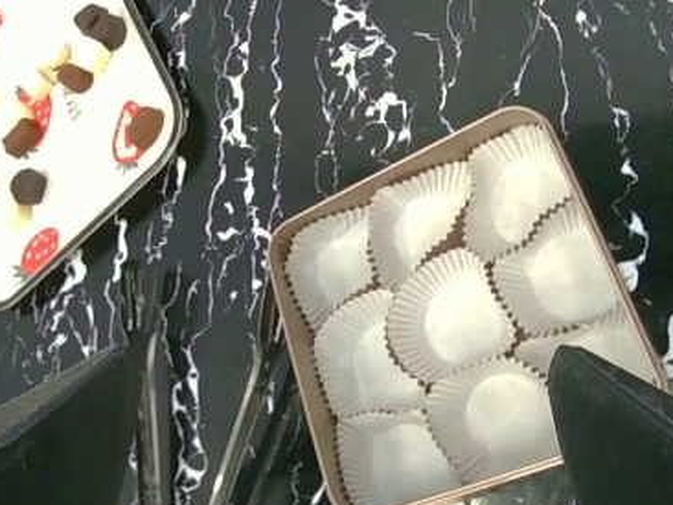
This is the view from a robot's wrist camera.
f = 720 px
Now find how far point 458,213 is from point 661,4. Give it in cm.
About 17.1 cm.
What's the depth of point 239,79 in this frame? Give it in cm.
57.0 cm or so.
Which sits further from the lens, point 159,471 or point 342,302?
Point 159,471.
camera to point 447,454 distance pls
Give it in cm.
39.1 cm.
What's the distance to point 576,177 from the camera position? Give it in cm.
It's 40.5 cm away.
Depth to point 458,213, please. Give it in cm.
That's 41.9 cm.
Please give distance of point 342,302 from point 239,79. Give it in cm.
approx 22.4 cm
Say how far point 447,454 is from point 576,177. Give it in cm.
Approximately 17.1 cm.
